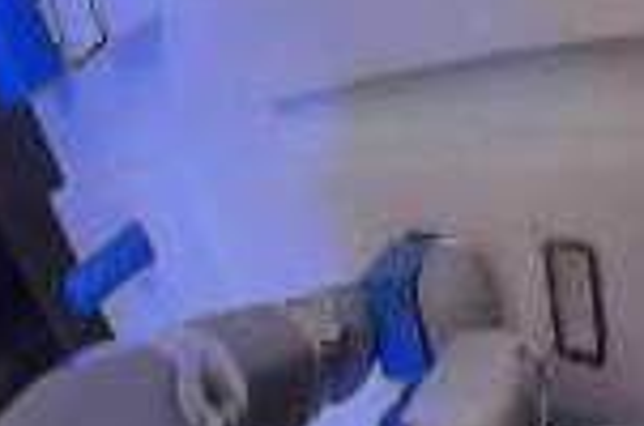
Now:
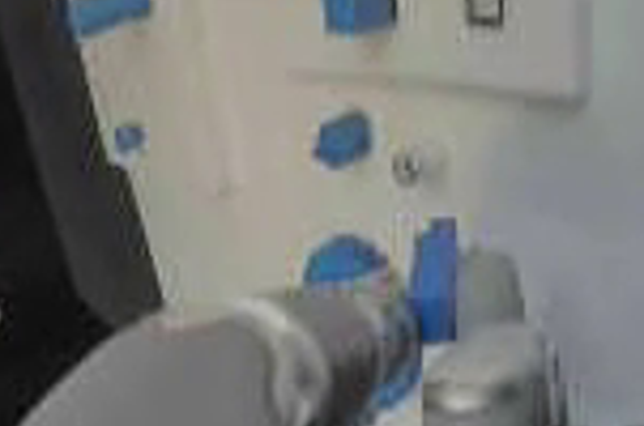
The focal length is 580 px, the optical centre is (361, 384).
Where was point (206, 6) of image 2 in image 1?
[224, 267]
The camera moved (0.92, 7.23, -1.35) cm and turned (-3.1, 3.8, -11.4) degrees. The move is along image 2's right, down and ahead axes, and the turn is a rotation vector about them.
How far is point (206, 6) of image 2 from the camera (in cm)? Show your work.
In image 1: (224, 267)
Lens distortion: too large to triangulate
Depth ≈ 22.7 cm
